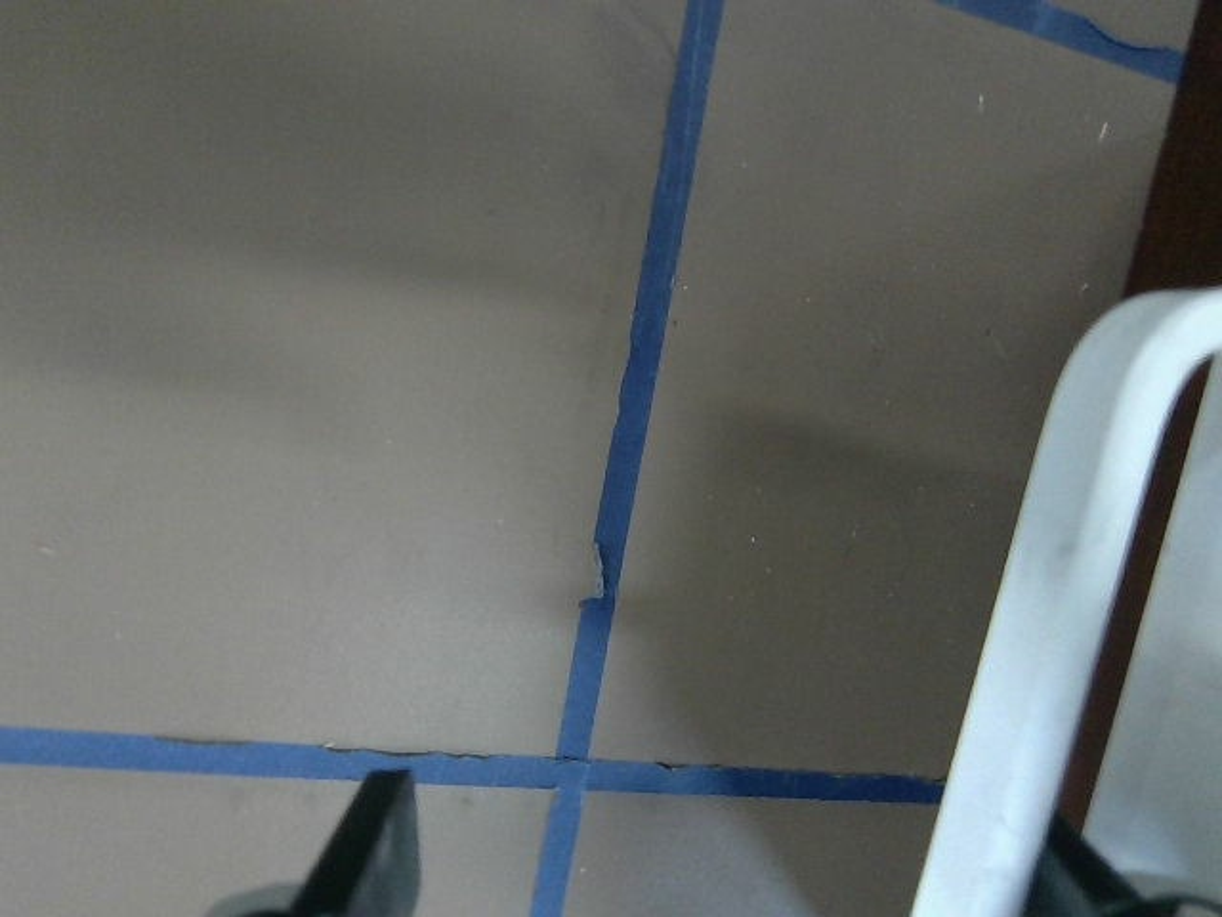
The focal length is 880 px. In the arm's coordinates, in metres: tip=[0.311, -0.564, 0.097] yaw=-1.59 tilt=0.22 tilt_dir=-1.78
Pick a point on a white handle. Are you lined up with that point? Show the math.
White handle: at (1070, 574)
Spot straight below the gripper: (582, 618)
Error right in the picture ≈ 0.053 m
Error up in the picture ≈ 0.043 m
Picture right, in the arm's axes = (cos(yaw), sin(yaw)) = (cos(-1.59), sin(-1.59)) = (-0.019, -1.000)
Picture up, in the arm's axes = (-sin(yaw), cos(yaw)) = (1.000, -0.019)
Move = error right * picture right + error up * picture up = 0.053 * (-0.019, -1.000) + 0.043 * (1.000, -0.019) = (0.042, -0.054) m
Goal = tip + move = (0.311, -0.564) + (0.042, -0.054) = (0.353, -0.618) m
Length of the move = sqrt(0.042^2 + (-0.054)^2) = 0.068 m
Lined up (within 0.02 m)? 0.068 >= 0.02, so no
